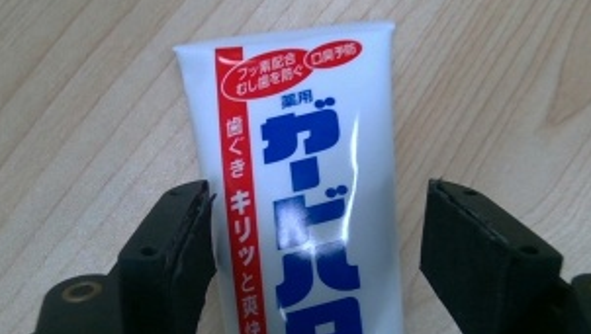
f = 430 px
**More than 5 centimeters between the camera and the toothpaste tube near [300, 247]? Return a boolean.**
true

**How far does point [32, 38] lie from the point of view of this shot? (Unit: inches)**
Roughly 4.9 inches.

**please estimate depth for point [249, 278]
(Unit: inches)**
About 3.9 inches from the camera.

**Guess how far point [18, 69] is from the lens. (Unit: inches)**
It's 4.8 inches away.

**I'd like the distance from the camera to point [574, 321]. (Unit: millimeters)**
About 62 millimeters from the camera.

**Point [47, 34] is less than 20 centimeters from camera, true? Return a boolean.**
true

